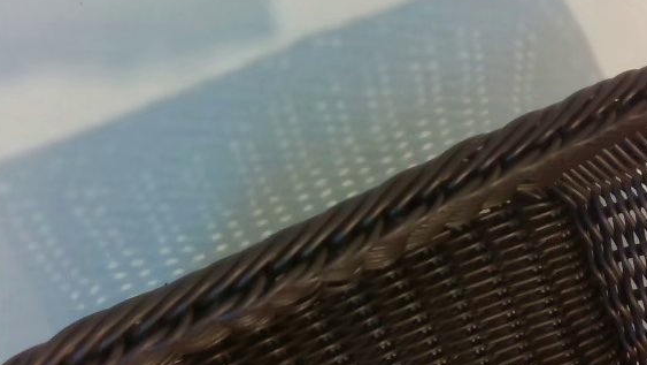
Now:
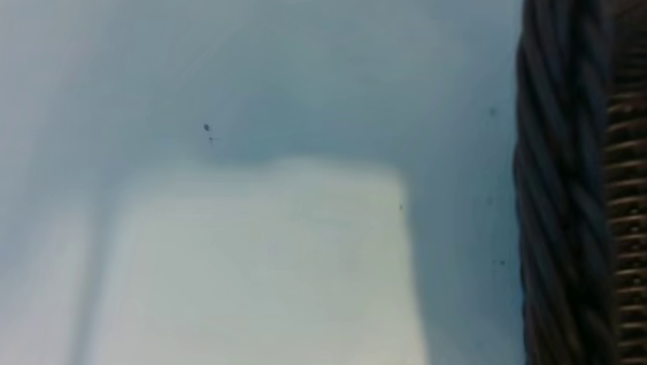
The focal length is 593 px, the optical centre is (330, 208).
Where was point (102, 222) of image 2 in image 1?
out of view
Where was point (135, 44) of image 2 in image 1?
out of view
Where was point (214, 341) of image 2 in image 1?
out of view
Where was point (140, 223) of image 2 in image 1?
out of view
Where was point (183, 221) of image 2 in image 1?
out of view
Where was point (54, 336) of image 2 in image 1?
out of view
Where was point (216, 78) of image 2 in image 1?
out of view
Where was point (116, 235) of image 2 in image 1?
out of view
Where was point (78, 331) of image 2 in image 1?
out of view
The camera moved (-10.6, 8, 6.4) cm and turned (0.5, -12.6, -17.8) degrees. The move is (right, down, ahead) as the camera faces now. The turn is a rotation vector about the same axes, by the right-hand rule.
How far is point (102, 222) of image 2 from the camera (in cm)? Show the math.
Same point in image 1: out of view, so can't triangulate
Estimated depth ≈ 24.9 cm
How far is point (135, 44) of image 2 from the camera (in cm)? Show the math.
Same point in image 1: out of view, so can't triangulate
Estimated depth ≈ 25.0 cm
